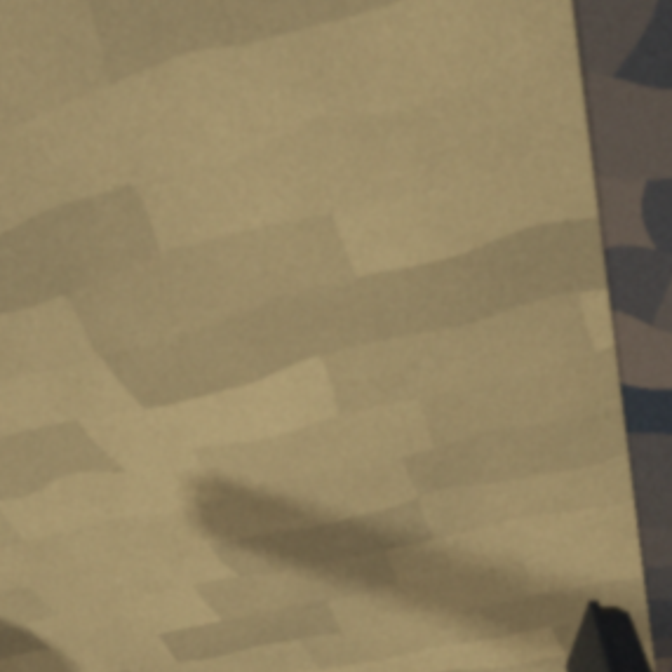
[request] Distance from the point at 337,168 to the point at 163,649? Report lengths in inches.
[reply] ~4.3 inches
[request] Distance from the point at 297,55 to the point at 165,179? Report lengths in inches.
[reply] ~0.9 inches
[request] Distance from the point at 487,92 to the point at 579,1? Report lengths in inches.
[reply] ~0.5 inches
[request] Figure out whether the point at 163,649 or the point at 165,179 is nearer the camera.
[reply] the point at 165,179
